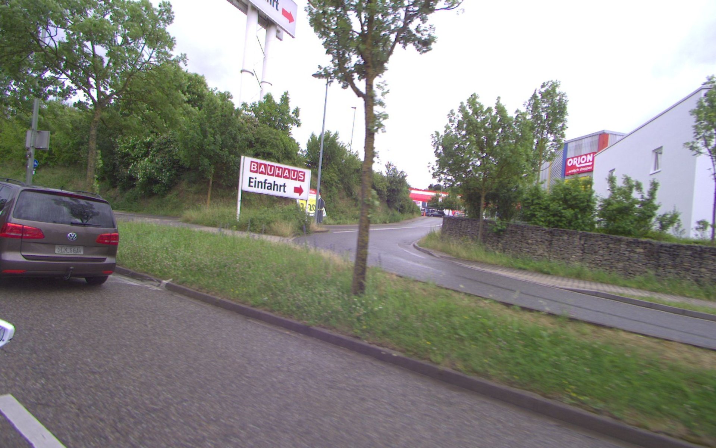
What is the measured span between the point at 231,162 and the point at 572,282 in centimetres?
2118

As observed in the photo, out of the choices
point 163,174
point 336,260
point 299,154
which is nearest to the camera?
point 336,260

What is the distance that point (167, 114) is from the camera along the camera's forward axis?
12.5 meters

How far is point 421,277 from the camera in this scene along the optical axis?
8092 millimetres

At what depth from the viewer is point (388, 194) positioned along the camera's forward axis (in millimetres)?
47953

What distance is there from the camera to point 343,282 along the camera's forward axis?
667cm

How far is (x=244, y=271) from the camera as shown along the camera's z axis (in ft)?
23.9

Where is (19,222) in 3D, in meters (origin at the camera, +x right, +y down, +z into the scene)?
(-4.64, -0.15, 5.03)

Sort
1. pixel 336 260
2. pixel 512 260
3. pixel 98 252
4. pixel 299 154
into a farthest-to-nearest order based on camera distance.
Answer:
pixel 299 154, pixel 512 260, pixel 336 260, pixel 98 252

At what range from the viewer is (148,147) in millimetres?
27524

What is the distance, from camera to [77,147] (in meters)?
32.3

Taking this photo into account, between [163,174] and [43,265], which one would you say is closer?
[43,265]

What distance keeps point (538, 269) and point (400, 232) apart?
48.4ft

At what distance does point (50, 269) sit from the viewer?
5.08m

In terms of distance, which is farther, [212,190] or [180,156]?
[212,190]

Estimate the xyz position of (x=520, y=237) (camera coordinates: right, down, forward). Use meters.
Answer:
(5.99, 0.13, 13.69)

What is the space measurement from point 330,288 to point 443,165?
9.73m

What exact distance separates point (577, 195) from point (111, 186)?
32.6 metres

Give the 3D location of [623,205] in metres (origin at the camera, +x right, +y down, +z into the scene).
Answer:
(9.17, -0.97, 12.78)

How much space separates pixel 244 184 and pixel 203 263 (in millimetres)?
9468

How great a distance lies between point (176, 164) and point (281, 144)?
778cm

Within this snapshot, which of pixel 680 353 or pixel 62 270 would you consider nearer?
pixel 680 353

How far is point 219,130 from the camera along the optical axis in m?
24.4
